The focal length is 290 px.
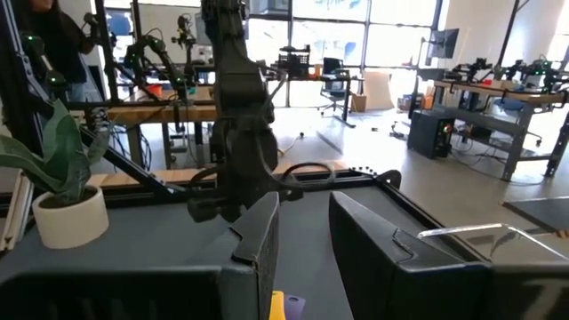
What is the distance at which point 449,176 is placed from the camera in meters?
2.965

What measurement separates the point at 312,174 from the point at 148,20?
158.41 inches

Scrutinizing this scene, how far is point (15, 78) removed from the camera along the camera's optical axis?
499mm

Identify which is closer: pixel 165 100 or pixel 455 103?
pixel 165 100

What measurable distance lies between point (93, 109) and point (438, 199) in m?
2.653

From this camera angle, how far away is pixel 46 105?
52.9cm

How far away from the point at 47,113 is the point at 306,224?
0.529 meters

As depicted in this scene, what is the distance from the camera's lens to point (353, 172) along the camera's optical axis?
0.754 meters

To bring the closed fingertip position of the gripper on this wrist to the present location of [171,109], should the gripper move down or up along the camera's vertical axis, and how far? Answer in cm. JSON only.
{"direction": "up", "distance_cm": 31.0}

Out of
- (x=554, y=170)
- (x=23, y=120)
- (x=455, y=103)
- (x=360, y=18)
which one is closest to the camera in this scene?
(x=23, y=120)

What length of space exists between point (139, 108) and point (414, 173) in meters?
2.602

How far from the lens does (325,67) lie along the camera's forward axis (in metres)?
4.653

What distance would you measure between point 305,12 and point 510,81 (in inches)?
112.64

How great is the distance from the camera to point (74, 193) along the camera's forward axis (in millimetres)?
478

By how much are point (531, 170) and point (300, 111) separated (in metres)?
3.270

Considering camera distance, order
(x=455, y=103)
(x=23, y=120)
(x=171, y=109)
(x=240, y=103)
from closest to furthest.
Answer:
(x=240, y=103) → (x=23, y=120) → (x=171, y=109) → (x=455, y=103)

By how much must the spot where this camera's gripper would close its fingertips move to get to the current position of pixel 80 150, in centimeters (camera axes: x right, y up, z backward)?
(-32.5, 3.0, -33.2)

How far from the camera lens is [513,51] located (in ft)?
12.039

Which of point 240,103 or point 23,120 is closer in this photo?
point 240,103

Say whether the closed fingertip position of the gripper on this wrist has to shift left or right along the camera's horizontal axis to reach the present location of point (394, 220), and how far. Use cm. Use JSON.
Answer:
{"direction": "right", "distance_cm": 21.0}

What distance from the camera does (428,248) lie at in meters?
0.065

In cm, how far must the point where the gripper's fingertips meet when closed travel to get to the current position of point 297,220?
47.1

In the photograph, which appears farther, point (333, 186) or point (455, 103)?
point (455, 103)

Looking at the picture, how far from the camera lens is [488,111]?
349.4 centimetres

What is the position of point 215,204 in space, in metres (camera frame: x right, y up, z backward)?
(-0.094, -0.064, -0.394)

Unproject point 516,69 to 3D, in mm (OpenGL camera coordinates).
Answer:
(2643, 1004, -3233)

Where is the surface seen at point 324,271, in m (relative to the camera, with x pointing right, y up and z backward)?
(0.062, -0.171, -0.434)
